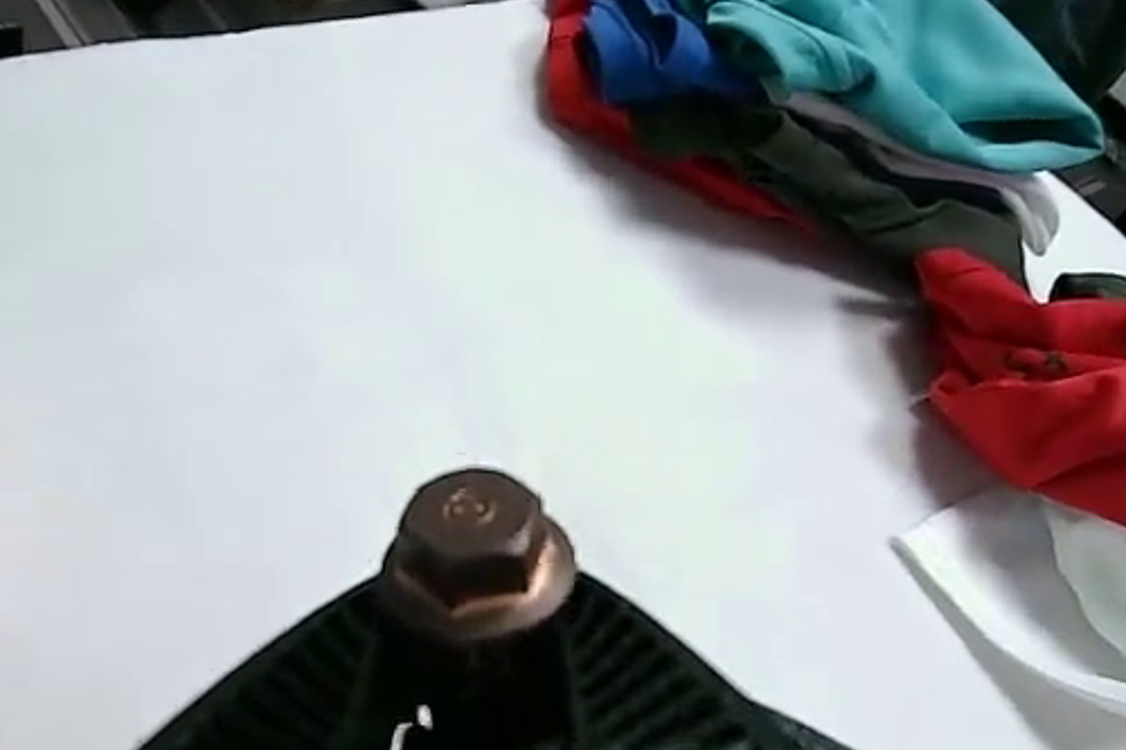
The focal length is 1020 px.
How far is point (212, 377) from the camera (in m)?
0.291
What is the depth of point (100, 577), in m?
0.249
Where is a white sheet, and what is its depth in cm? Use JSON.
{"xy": [1100, 636], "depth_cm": 32.8}
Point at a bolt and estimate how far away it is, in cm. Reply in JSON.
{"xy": [474, 537], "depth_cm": 11.0}
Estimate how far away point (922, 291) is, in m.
0.405
